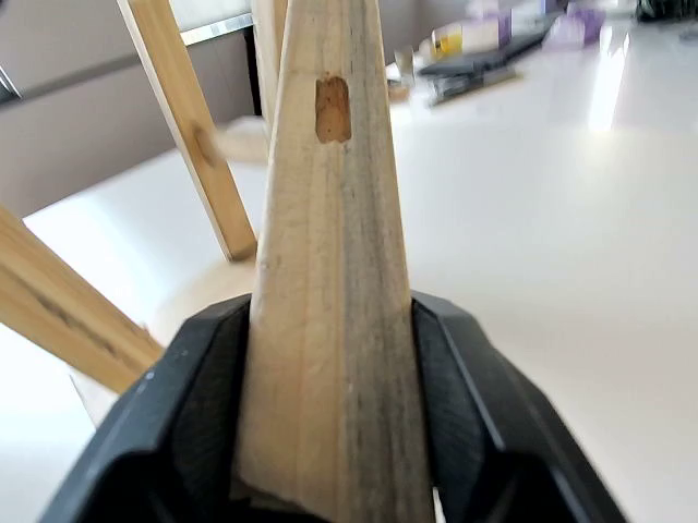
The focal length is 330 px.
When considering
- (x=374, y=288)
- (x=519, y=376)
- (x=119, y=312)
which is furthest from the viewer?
(x=119, y=312)

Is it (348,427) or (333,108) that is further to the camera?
(333,108)

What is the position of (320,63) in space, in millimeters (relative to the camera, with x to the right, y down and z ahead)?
(-7, -69, 106)

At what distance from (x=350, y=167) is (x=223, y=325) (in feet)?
0.185

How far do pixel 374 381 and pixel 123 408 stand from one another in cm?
4.8

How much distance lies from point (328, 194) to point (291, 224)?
0.045ft

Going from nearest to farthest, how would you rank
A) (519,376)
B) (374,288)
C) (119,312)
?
1. (519,376)
2. (374,288)
3. (119,312)

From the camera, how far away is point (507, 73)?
2.049ft

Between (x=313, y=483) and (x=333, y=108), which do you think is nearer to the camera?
(x=313, y=483)

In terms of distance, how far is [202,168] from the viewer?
0.896 ft

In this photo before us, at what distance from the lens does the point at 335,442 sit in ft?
0.226

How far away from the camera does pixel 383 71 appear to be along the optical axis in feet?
0.361

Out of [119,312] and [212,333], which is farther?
[119,312]

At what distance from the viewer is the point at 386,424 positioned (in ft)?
0.232

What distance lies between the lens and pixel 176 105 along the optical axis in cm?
25.0

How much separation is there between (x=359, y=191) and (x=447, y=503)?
75 mm

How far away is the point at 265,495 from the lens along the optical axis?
0.220 ft

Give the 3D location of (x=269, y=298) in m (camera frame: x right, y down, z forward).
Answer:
(-0.019, 0.004, 0.084)

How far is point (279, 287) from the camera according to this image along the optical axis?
0.084 meters

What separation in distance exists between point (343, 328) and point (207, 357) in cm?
3.0

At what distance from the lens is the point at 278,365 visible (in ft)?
0.249

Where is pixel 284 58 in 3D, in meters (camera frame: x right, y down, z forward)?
(-0.019, -0.072, 0.108)

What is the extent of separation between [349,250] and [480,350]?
1.60 inches
